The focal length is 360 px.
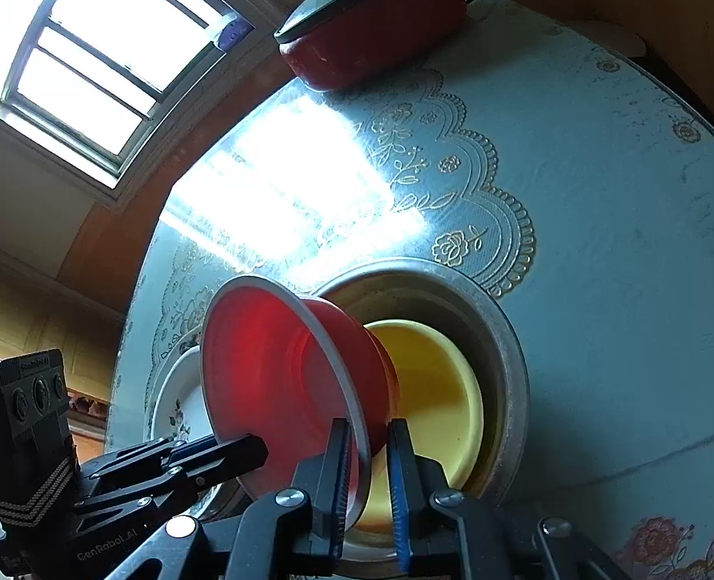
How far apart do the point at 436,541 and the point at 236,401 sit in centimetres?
13.2

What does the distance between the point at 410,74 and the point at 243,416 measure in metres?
0.468

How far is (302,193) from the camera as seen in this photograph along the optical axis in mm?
424

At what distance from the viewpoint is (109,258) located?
6.153 ft

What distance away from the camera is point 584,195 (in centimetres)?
20.7

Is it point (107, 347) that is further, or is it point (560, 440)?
point (107, 347)

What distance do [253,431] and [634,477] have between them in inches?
7.88

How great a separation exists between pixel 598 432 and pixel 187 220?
0.748m

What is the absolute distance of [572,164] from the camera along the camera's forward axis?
0.730 ft

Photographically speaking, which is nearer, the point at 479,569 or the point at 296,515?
the point at 479,569

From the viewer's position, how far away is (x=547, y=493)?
0.473ft

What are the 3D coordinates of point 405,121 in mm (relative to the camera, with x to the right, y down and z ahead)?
(53, -194, 371)

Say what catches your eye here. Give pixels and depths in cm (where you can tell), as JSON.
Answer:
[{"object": "yellow bowl", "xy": [433, 388]}, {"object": "round table", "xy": [635, 232], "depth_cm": 17.4}, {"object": "steel bowl", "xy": [508, 347], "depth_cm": 14.1}, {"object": "red bowl", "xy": [283, 376], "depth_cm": 17.3}]

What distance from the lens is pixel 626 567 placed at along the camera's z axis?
9.6 cm

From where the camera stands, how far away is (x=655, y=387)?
13.3cm

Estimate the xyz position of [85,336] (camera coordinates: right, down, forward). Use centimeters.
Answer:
(-204.9, 27.2, 209.3)

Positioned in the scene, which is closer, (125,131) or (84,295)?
(125,131)

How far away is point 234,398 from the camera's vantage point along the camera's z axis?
0.167 metres
